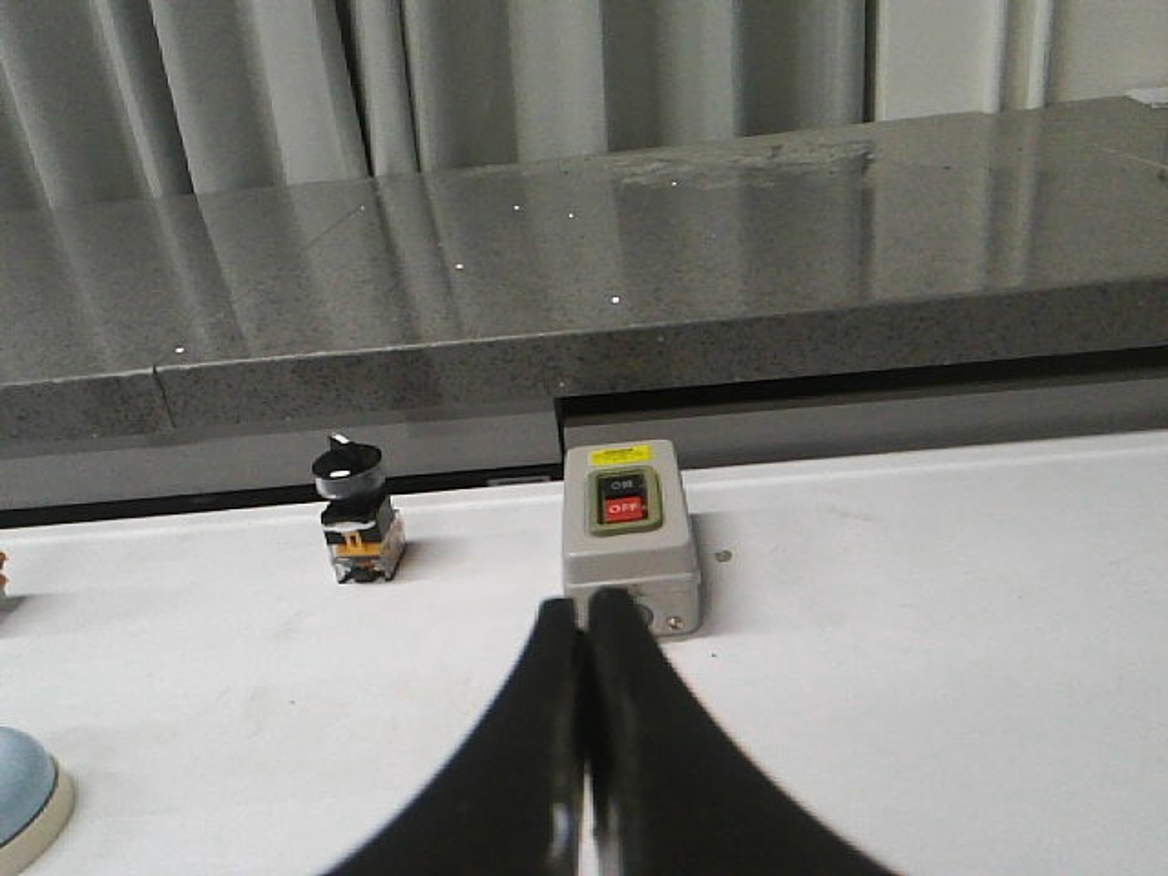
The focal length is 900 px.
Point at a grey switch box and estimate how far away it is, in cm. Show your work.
Location: (626, 519)
Edge pixels: (563, 544), (692, 536)
Span in the image = √((692 − 563)² + (544 − 536)²) = 129 px
Actual span ≈ 5.6 cm
Distance = focal length × actual span / span in the image = 900 × 5.6 / 129 = 39.1 cm
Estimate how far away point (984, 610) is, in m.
0.393
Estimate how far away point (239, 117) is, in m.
1.093
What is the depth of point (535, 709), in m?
0.084
